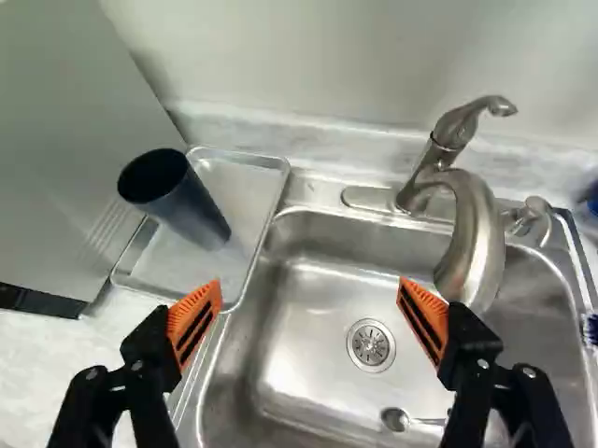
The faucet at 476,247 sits 7.3in from the camera.
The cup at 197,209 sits 12.0in from the camera.
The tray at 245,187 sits 18.4in from the camera.
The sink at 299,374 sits 19.4in from the camera.
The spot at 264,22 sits 12.4in from the camera.
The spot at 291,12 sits 11.8in from the camera.
